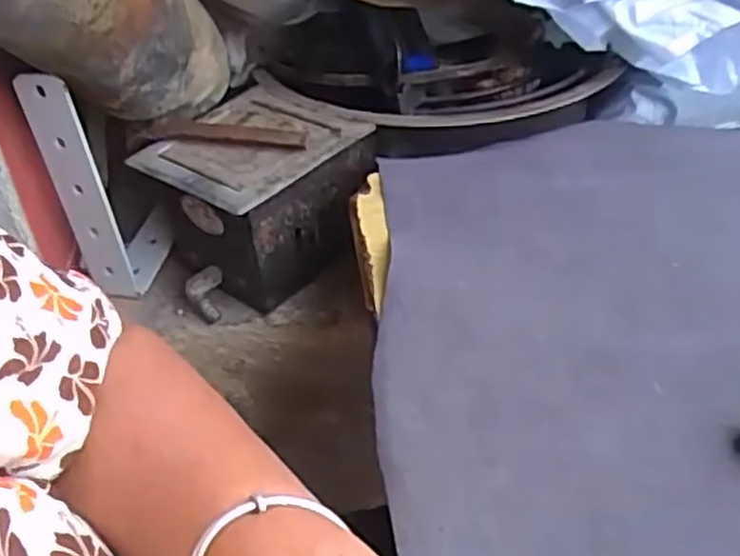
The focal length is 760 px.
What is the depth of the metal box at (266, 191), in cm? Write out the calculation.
Opposite edges: (174, 246), (375, 129)
Physical size ≈ 18.6 cm
Apparent size = √((375 - 174)² + (246 - 129)²) = 233 px
Depth = focal length × physical size / apparent size = 760 × 18.6 / 233 = 60.7 cm
